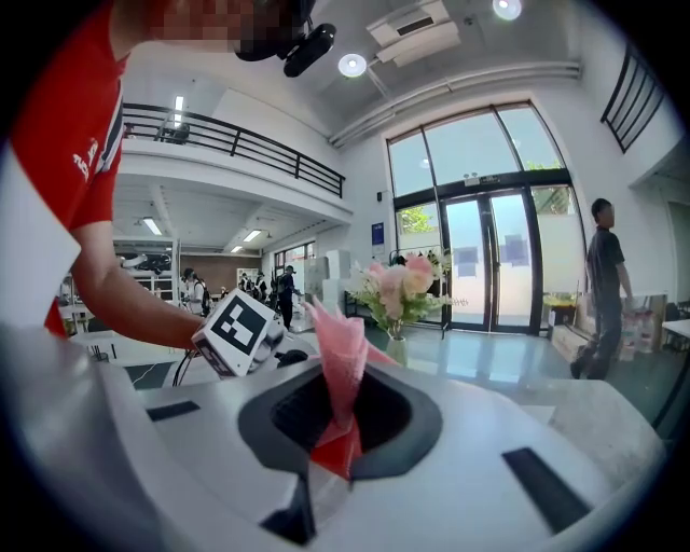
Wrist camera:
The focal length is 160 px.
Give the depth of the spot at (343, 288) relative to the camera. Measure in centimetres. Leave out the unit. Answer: 356.4
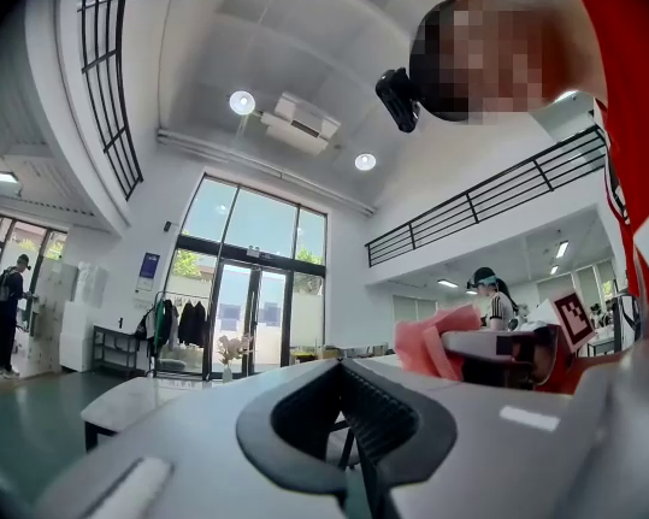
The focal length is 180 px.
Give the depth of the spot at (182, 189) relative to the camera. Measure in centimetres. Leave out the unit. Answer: 324.2
